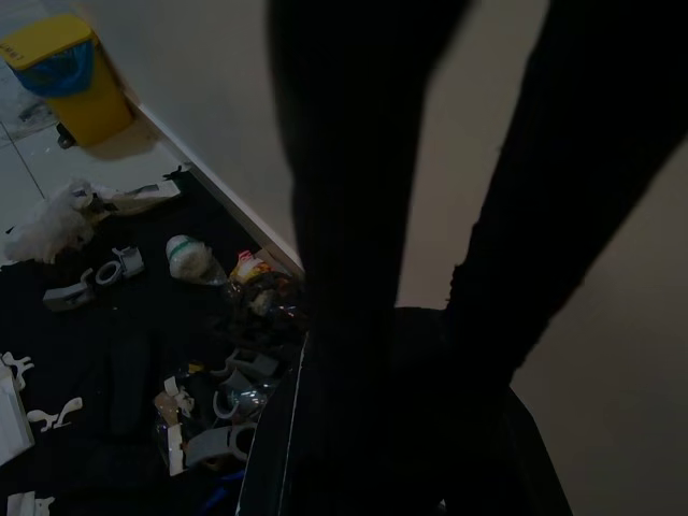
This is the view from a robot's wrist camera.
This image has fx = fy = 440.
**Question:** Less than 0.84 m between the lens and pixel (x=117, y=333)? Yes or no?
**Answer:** Yes

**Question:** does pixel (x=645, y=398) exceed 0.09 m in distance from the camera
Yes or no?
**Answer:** Yes

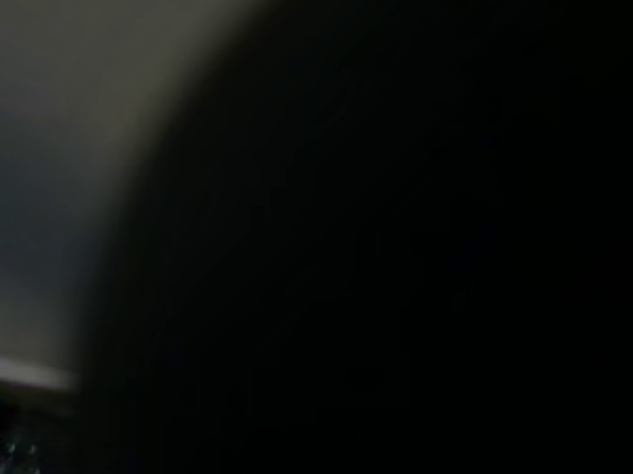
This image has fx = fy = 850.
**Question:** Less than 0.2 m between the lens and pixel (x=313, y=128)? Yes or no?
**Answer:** Yes

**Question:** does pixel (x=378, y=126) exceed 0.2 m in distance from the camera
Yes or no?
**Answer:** No

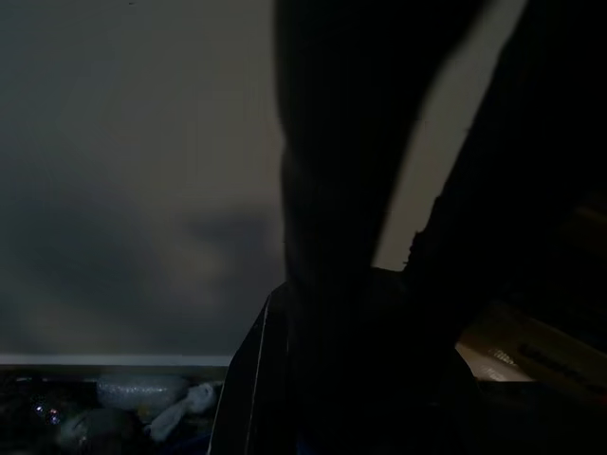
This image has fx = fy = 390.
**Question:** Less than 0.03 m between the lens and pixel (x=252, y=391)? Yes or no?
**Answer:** No

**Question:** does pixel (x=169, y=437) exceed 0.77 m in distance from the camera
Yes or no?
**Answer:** No

